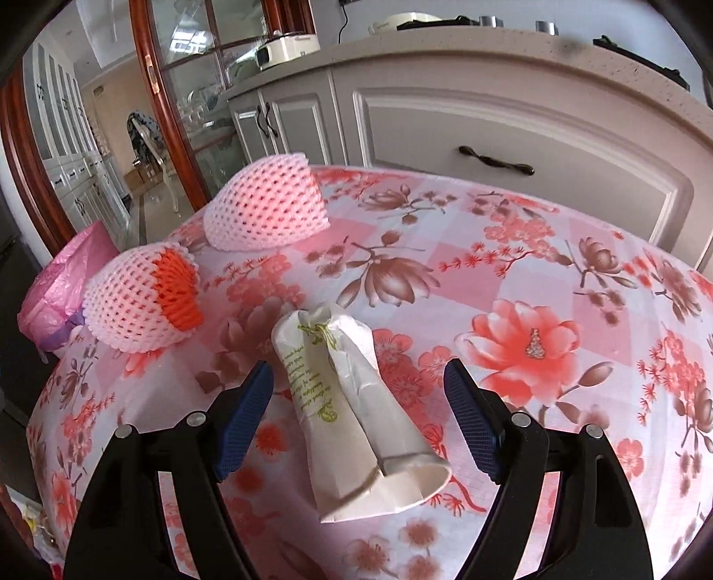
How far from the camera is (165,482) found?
10.4 cm

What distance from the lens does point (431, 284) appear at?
0.182 meters

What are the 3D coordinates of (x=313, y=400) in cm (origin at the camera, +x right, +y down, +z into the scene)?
(-1.9, 4.3, 10.6)

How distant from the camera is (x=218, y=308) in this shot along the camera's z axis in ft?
0.649

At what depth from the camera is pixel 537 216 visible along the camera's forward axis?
22.2 cm

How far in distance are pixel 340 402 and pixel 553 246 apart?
0.211 meters

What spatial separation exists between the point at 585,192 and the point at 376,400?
38.9cm

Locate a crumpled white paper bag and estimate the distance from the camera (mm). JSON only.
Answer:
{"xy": [357, 402], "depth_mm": 85}

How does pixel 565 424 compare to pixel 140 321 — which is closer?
pixel 565 424

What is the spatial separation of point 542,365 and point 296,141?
824 millimetres

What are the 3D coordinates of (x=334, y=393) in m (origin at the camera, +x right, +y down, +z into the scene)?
(-0.010, 0.040, 0.106)

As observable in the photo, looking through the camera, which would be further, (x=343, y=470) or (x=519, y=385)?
(x=519, y=385)

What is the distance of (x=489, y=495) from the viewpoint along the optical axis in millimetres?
89

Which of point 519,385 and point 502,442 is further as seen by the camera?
point 519,385

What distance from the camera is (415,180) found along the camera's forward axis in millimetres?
296

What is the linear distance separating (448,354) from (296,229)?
15.0 centimetres

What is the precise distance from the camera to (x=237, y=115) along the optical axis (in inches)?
34.87

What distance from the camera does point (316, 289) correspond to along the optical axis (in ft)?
0.639
